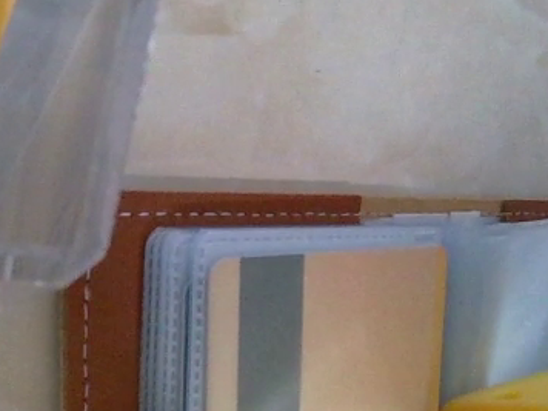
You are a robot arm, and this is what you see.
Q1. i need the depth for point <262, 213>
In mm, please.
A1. 104 mm

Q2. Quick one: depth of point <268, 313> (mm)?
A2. 95 mm

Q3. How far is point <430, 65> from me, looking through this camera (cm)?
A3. 13.1 cm

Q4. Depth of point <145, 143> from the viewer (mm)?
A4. 92 mm

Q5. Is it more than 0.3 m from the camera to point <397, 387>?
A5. no

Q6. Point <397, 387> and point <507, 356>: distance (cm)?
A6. 3.5 cm

